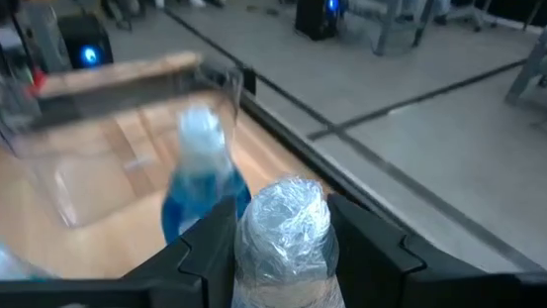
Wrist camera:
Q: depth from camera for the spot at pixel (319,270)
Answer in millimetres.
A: ~83 mm
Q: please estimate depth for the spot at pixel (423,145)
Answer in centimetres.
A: ~196.8 cm
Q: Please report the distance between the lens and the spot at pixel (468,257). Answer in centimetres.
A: ~136.2 cm
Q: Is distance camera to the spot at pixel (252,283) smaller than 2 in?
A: no
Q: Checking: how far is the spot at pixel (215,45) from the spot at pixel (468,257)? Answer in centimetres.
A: ~259.3 cm
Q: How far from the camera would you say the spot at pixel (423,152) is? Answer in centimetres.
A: ~191.4 cm
